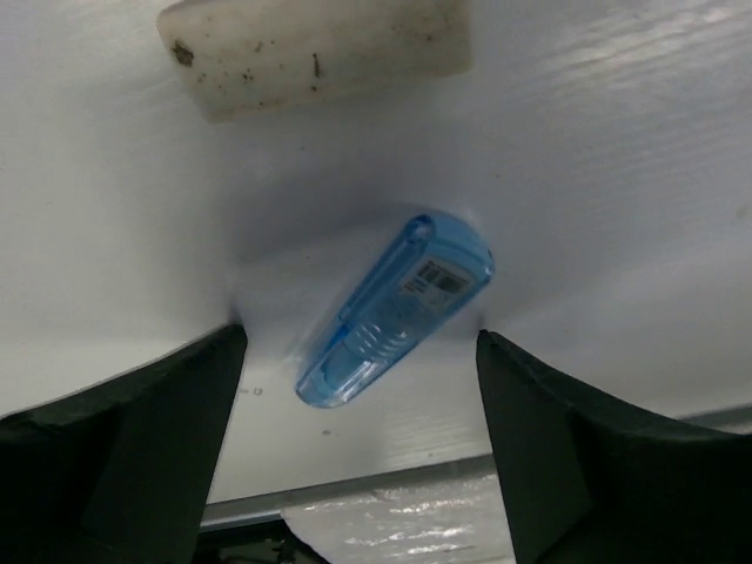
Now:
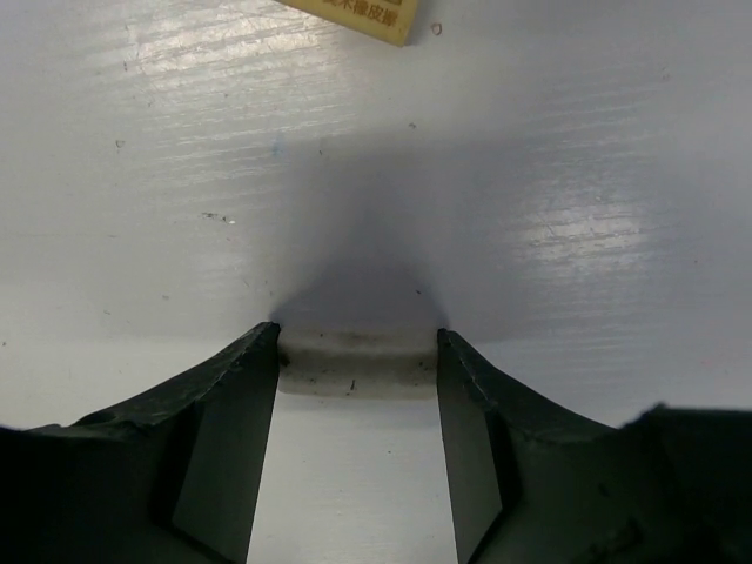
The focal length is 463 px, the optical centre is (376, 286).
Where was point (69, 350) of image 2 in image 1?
out of view
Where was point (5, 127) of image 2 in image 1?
out of view
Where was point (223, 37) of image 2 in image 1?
out of view
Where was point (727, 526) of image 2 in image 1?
on the gripper
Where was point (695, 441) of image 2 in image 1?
on the gripper
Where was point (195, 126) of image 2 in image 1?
out of view
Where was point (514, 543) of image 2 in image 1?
on the gripper
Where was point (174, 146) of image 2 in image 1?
out of view
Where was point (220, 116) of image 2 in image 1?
out of view
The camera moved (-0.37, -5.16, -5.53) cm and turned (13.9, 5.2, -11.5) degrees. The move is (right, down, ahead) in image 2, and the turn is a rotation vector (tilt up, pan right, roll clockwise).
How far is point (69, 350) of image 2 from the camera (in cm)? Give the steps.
Match in image 1: out of view, so can't triangulate
Depth ~ 15.6 cm
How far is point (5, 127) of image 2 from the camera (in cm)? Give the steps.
Match in image 1: out of view, so can't triangulate
Depth ~ 12.1 cm
